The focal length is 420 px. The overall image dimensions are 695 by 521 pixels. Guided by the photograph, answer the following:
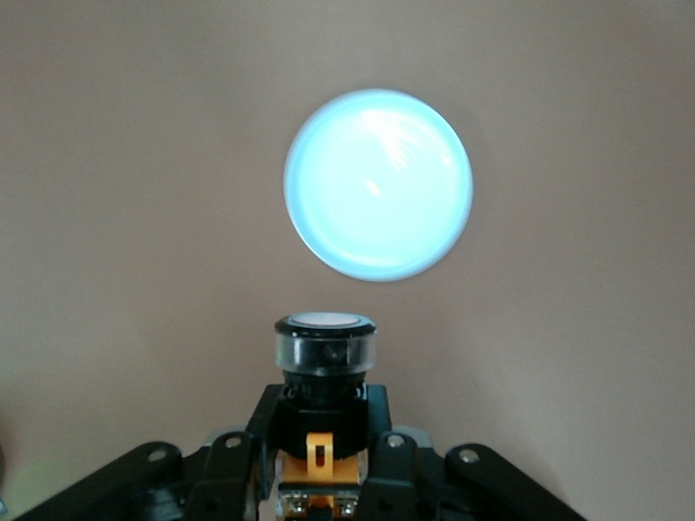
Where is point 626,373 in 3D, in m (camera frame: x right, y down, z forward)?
(0.292, 0.116, 0.443)

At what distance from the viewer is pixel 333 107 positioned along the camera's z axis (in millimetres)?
422

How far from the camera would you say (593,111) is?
0.412 metres

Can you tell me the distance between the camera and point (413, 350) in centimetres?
46.1

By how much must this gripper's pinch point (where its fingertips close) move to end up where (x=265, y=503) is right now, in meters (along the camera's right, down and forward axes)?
(-0.070, 0.162, 0.230)

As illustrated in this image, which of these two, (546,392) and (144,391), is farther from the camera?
(144,391)

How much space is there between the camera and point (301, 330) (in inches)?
5.60

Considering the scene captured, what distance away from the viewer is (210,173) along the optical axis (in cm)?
45.5

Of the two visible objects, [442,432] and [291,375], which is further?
[442,432]

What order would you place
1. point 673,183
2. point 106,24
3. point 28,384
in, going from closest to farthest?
point 673,183 → point 106,24 → point 28,384

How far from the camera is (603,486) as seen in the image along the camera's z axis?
0.461 meters

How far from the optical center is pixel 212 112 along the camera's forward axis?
0.446 metres

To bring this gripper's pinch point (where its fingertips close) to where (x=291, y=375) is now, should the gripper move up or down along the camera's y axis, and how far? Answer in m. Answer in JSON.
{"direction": "up", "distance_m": 0.025}

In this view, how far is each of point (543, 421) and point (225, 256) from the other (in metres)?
0.394

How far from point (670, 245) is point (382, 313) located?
0.983 feet

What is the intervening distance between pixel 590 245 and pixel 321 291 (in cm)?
28.3

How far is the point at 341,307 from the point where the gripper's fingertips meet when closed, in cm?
29.8

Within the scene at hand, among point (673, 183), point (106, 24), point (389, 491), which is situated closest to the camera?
point (389, 491)

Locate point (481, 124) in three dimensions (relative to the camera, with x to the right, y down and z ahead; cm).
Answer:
(13.2, -14.2, 42.3)

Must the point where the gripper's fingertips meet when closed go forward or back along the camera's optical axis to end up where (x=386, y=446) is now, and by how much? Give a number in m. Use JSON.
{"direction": "back", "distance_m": 0.049}

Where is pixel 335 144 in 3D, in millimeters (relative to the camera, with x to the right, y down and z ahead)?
(-16, -124, 434)

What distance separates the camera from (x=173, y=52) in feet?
1.449

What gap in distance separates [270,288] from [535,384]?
12.09 inches

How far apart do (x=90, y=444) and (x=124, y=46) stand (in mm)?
467

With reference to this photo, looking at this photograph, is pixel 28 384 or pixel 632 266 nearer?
pixel 632 266

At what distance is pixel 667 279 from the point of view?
42.6 cm
